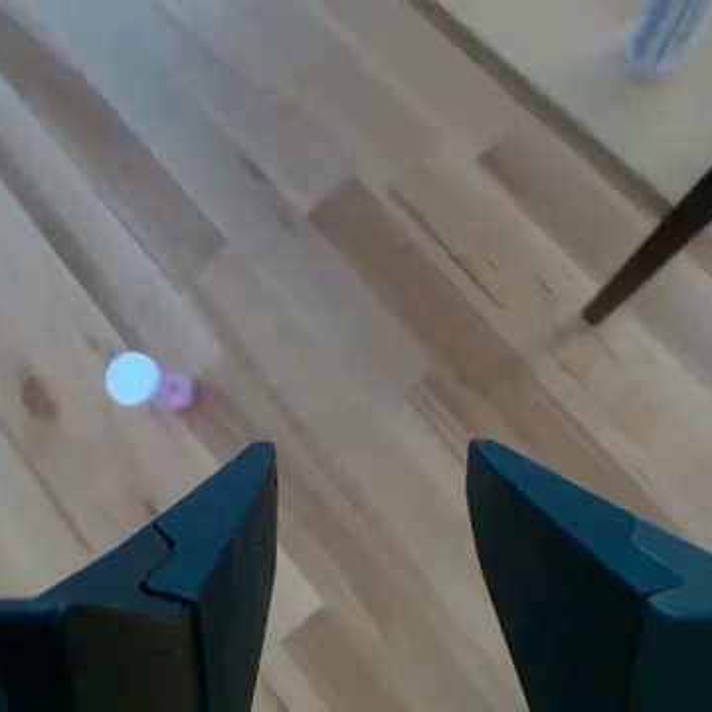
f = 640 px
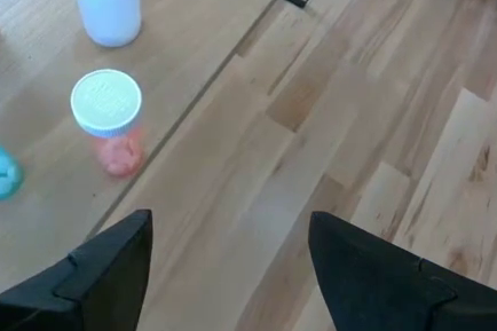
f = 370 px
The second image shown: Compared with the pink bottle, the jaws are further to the right in the image.
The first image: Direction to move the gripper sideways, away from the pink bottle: right.
